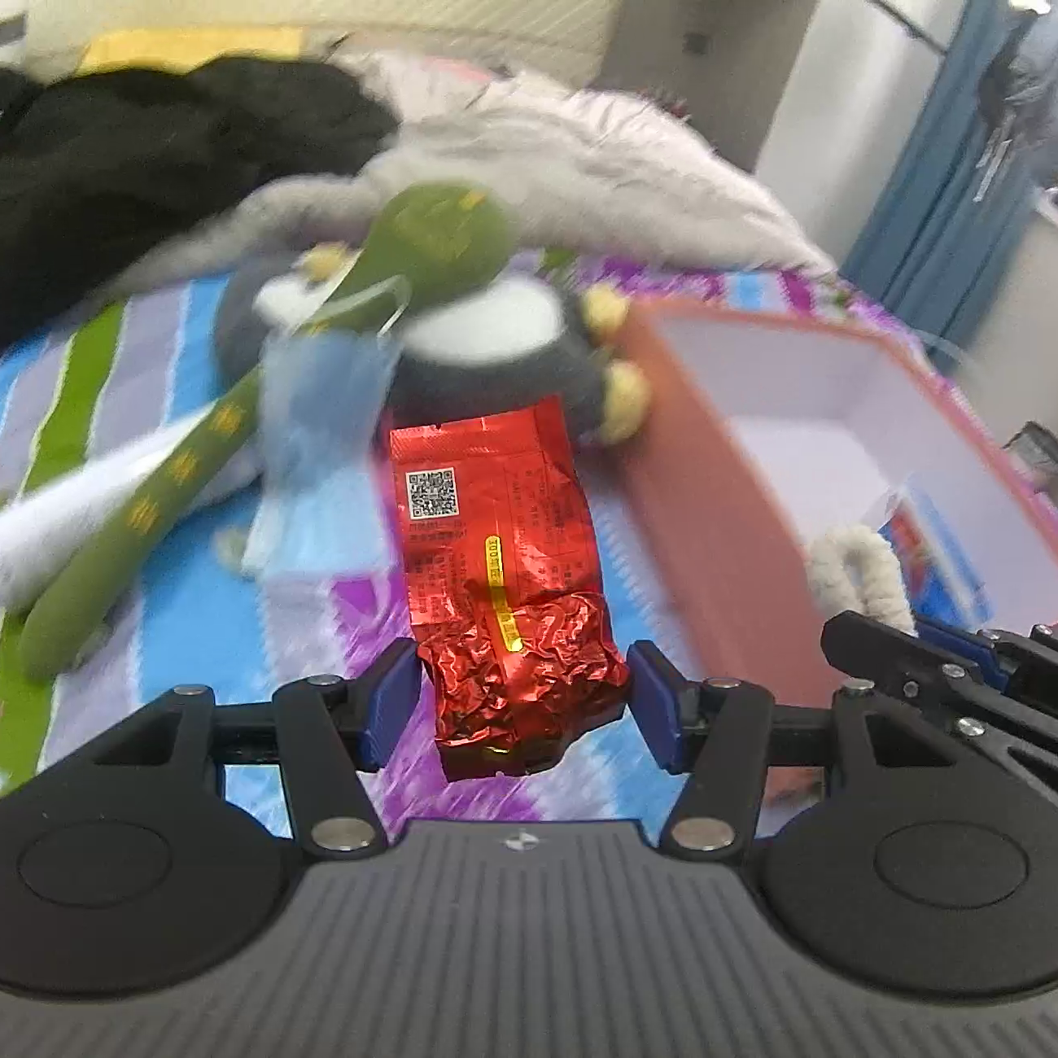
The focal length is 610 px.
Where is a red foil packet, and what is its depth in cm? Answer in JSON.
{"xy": [527, 670], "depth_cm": 14.7}
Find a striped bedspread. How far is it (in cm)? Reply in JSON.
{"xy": [242, 637], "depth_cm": 30.8}
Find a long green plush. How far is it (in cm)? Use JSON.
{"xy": [446, 237], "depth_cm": 37.6}
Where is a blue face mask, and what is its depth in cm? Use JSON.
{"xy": [320, 523], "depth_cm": 36.9}
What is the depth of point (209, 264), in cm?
48.9
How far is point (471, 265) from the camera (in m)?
0.39
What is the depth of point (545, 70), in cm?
156.2
